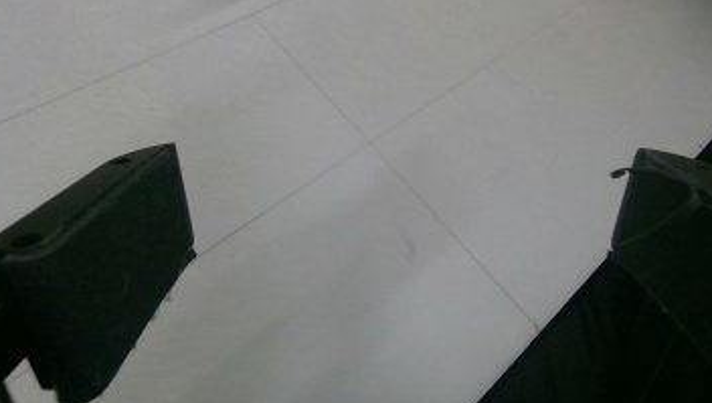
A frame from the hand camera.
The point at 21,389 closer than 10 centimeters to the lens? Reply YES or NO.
NO
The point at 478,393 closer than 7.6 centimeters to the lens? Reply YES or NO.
NO
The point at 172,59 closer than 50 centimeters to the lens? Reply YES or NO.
YES
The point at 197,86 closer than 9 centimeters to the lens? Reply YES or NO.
NO
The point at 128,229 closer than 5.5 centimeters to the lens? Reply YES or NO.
NO
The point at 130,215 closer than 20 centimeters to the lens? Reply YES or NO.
YES
